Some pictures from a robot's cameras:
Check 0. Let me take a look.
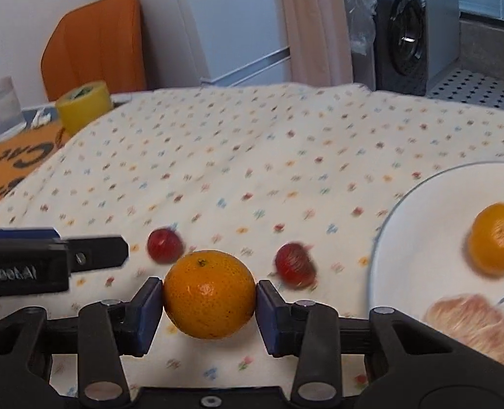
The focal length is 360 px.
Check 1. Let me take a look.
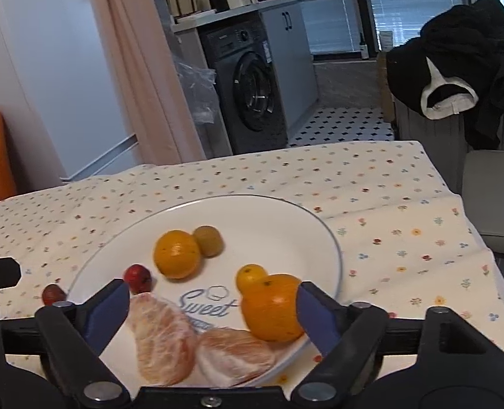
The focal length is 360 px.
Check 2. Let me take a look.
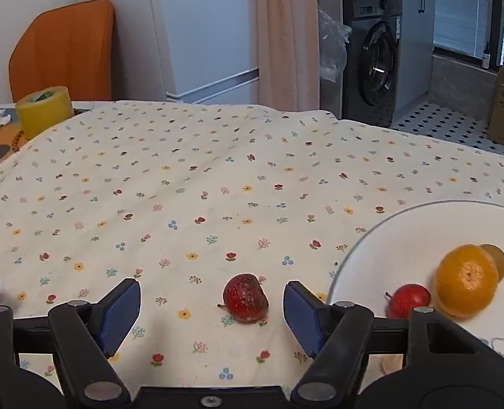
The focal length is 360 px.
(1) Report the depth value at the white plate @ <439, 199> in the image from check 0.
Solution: 0.206 m.
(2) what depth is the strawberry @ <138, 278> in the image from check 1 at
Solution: 0.285 m.
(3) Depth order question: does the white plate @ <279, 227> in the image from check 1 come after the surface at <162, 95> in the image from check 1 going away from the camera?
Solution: No.
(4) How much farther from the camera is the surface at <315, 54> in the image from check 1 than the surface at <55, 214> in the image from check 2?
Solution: 2.366 m.
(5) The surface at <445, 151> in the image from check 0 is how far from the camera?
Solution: 0.296 m.
